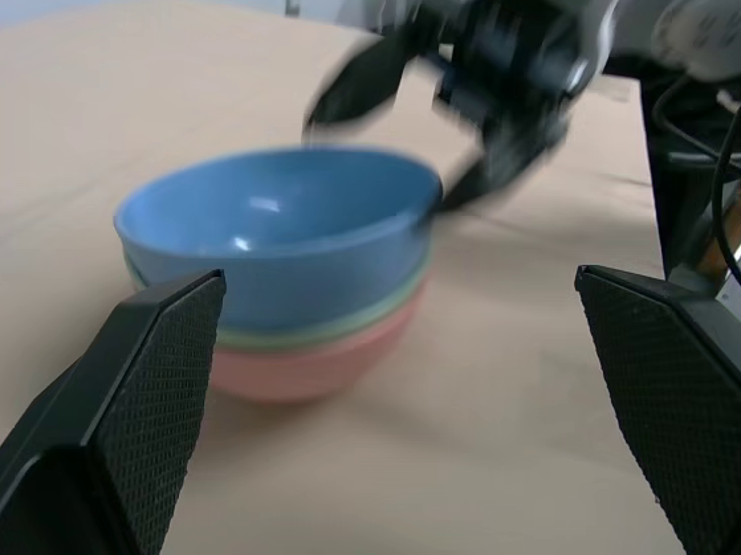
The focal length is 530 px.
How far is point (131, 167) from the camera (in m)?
0.40
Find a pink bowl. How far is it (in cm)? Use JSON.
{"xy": [281, 376], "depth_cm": 19.1}
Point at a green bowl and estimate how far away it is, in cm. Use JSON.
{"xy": [310, 337], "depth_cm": 18.1}
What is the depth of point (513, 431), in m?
0.23
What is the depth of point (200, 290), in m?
0.09
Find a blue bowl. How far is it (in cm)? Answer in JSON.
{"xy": [363, 236], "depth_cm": 17.6}
